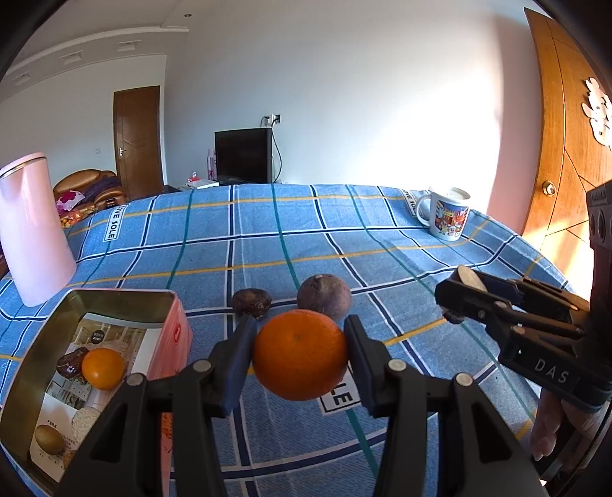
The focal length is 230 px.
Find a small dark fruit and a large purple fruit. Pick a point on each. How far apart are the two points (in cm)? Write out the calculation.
Small dark fruit: pixel (251, 303), depth ≈ 20.8 cm
Large purple fruit: pixel (324, 297), depth ≈ 19.5 cm
Offset in the image plane ≈ 6.5 cm
Depth offset = 20.8 − 19.5 = 1.3 cm
Distance = √(offset in the image plane² + depth offset²) = √(6.5² + 1.3²) = 6.6 cm
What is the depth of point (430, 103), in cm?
82.4
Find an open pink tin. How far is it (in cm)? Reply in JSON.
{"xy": [115, 294], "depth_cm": 17.0}
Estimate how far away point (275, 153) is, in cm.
162.8
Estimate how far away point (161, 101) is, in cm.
288.3
